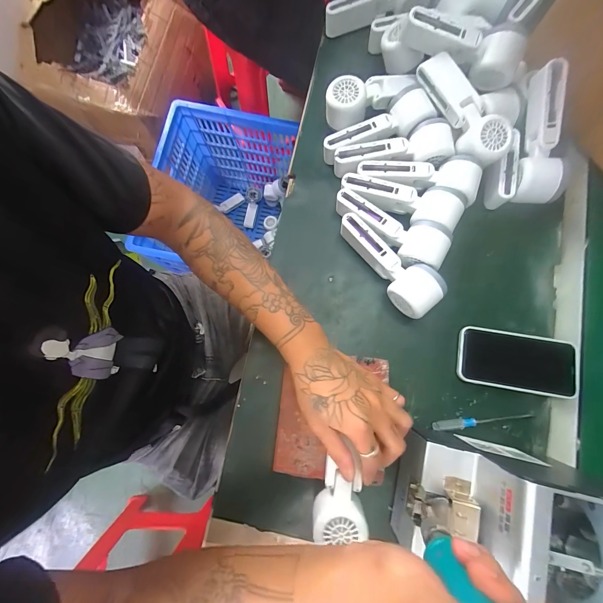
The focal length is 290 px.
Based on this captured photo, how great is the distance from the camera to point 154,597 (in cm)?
26.2

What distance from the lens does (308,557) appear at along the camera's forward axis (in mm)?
243

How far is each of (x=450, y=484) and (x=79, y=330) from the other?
392 millimetres

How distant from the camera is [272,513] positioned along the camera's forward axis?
38.1 cm

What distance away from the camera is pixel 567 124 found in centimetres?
41.1

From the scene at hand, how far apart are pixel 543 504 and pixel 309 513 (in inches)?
10.12

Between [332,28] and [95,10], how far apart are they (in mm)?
1164

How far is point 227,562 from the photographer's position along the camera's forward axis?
26.9 cm

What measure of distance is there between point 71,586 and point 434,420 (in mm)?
410

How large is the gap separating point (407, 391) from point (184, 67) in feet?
4.397

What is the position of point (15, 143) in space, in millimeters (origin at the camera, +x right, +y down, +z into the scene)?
(-203, -112, 209)

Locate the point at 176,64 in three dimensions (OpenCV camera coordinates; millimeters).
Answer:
(-466, -883, 1098)

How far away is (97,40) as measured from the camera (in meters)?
1.090

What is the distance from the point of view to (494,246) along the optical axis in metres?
0.431

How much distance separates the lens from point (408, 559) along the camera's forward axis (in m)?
0.198

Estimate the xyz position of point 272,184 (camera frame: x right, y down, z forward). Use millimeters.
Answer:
(-110, -453, 1135)

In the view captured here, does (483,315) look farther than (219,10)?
No

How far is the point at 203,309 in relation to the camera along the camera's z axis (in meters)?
0.560

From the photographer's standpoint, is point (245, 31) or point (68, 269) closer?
point (68, 269)

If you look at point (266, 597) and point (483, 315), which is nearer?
point (266, 597)

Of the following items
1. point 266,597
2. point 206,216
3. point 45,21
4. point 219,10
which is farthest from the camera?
point 45,21

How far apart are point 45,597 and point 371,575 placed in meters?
0.274

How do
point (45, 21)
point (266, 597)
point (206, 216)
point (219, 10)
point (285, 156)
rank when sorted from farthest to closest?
point (45, 21) > point (285, 156) > point (219, 10) > point (206, 216) > point (266, 597)
